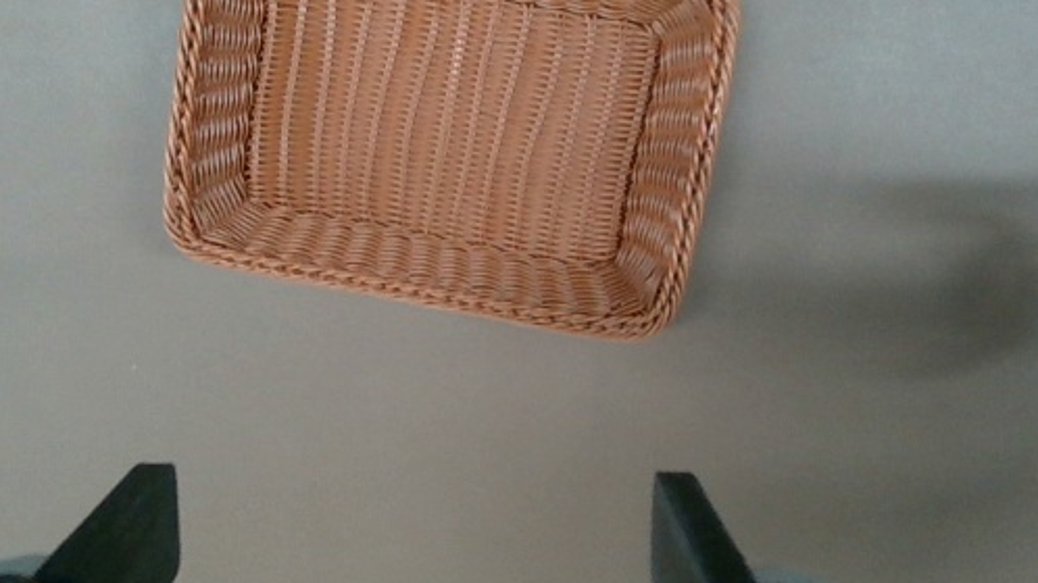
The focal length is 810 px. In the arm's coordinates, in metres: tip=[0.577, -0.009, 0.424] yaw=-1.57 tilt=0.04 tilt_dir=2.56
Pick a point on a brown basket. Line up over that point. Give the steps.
Brown basket: pixel (440, 109)
Spot straight below the gripper: (465, 227)
Offset right in the picture ~ -0.016 m
Offset up in the picture ~ 0.085 m
Picture right, in the arm's axes = (cos(yaw), sin(yaw)) = (cos(-1.57), sin(-1.57)) = (0.001, -1.000)
Picture up, in the arm's axes = (-sin(yaw), cos(yaw)) = (1.000, 0.001)
Move = offset right * picture right + offset up * picture up = -0.016 * (0.001, -1.000) + 0.085 * (1.000, 0.001) = (0.085, 0.016) m
New position = tip + move = (0.577, -0.009) + (0.085, 0.016) = (0.662, 0.007) m
Length of the move = sqrt(0.085**2 + 0.016**2) = 0.086 m
Lined up before moving (within 0.02 m)? 0.086 >= 0.02, so no
